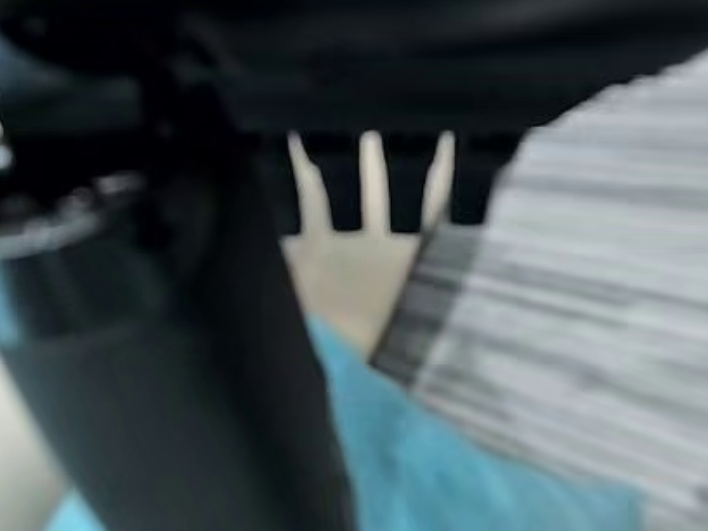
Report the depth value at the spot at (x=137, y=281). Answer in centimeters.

5.4

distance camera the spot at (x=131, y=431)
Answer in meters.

0.063

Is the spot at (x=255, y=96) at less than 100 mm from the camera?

Yes

